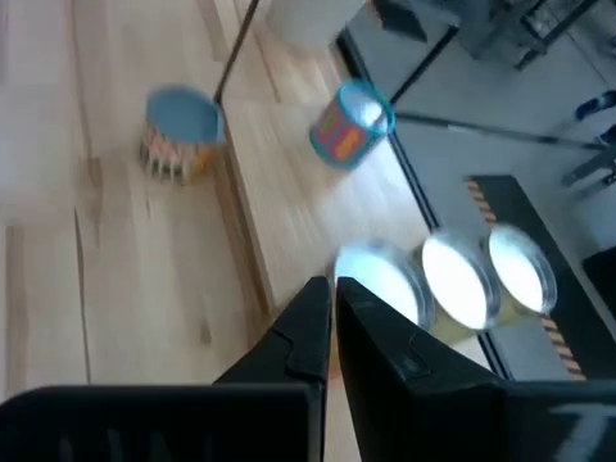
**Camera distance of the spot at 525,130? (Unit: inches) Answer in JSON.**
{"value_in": 111.3}

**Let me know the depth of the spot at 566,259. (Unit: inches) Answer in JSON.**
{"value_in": 88.1}

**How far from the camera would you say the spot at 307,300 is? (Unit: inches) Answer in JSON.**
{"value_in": 3.5}

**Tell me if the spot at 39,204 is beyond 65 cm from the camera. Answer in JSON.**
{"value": false}

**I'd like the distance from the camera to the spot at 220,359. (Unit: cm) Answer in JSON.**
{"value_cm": 31.5}

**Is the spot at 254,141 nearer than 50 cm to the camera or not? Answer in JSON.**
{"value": true}

